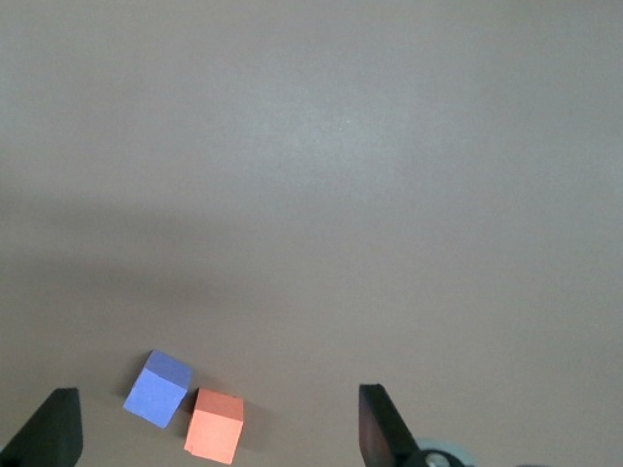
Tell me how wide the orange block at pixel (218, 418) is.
60 millimeters.
